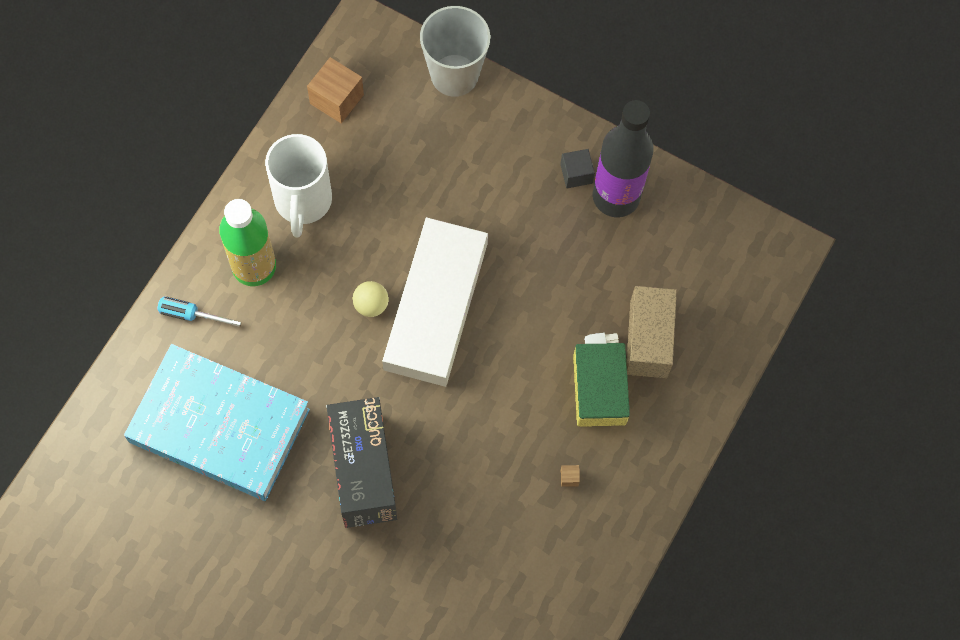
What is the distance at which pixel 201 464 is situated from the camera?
1.95 meters

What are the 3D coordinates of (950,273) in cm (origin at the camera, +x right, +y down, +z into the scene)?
(83.2, -8.2, 300.1)

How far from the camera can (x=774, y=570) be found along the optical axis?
2.82 meters

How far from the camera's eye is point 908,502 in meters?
2.86

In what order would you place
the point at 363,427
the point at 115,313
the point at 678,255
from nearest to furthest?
the point at 363,427, the point at 678,255, the point at 115,313

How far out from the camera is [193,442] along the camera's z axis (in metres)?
1.96

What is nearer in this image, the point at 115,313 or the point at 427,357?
the point at 427,357

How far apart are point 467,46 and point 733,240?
0.41 m

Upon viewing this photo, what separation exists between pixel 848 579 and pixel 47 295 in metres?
1.45

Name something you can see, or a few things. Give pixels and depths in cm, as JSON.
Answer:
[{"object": "bottle", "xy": [624, 163], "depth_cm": 195.7}, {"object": "cup", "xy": [454, 47], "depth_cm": 214.8}]

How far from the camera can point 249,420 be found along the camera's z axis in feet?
6.46

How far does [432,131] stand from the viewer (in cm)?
213.0

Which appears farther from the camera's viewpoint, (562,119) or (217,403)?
(562,119)

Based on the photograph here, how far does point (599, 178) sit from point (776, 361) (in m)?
1.01

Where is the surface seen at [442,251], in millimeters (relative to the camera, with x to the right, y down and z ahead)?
(-45, -82, 2037)

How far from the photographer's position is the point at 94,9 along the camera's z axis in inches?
123.67

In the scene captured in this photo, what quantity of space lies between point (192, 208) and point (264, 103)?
240 millimetres

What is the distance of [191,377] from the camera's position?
1984mm
